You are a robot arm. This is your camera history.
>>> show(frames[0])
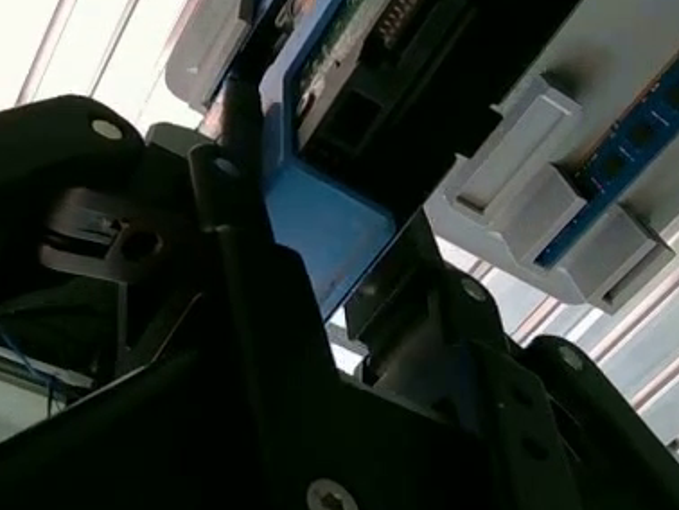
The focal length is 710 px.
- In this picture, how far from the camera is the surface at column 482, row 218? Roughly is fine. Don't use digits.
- twenty-eight centimetres
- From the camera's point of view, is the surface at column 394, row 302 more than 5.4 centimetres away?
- yes
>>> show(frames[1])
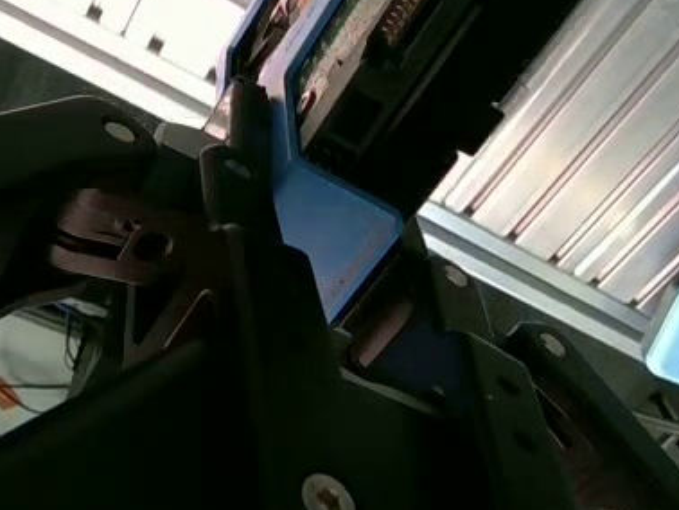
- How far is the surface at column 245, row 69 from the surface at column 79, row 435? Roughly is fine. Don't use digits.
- seventeen centimetres
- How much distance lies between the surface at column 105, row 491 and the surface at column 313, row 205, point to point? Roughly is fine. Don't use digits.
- seven centimetres
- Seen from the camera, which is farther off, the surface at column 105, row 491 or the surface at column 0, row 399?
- the surface at column 0, row 399
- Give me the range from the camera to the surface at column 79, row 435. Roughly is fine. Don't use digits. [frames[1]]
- seven centimetres
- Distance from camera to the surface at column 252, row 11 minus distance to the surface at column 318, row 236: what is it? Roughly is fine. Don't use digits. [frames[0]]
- eleven centimetres
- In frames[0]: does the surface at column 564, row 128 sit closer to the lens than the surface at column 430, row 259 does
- no
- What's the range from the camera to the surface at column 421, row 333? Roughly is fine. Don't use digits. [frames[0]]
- twelve centimetres
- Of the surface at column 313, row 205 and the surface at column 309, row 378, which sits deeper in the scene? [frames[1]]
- the surface at column 313, row 205
